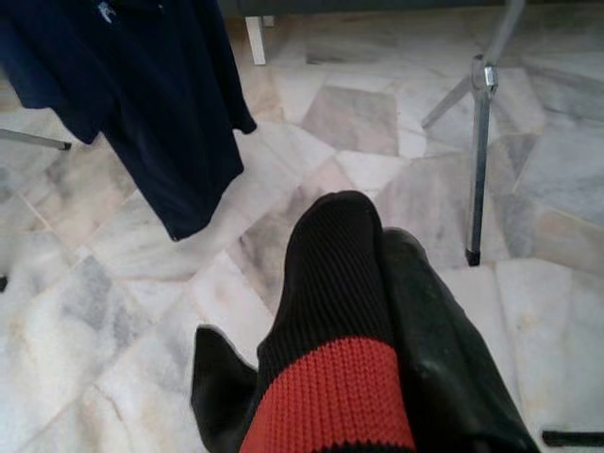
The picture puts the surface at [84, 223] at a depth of 961 millimetres.
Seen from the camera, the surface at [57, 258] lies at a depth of 915 millimetres.
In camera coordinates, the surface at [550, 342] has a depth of 712 millimetres.
